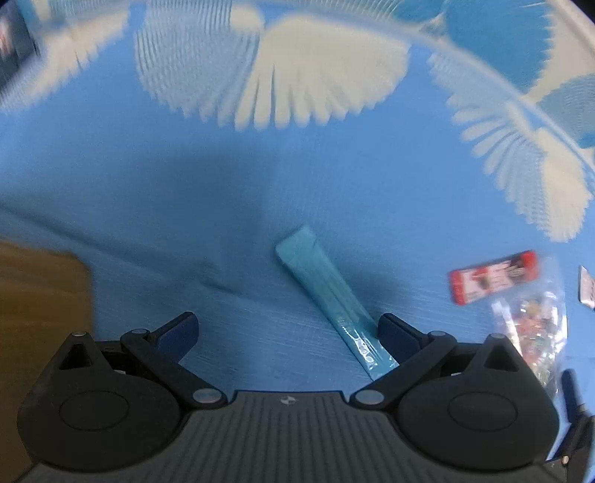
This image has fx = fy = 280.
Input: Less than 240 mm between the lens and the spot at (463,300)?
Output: yes
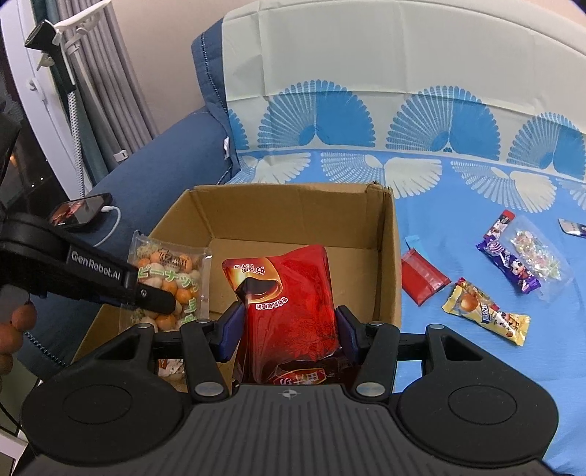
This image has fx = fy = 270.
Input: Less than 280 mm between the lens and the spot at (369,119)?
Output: no
